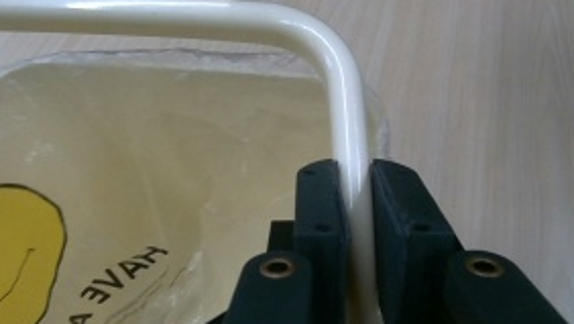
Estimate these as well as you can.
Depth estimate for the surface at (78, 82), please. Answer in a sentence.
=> The camera sees the surface at (78, 82) at a depth of 18.4 cm.
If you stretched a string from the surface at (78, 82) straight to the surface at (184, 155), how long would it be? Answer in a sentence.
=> The estimated distance from the surface at (184, 155) to the surface at (78, 82) is 5.3 cm.
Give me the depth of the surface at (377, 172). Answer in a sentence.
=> The surface at (377, 172) sits 10.2 cm from the camera.
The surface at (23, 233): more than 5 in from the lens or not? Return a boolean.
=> true
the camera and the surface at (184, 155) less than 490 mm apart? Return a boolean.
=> true
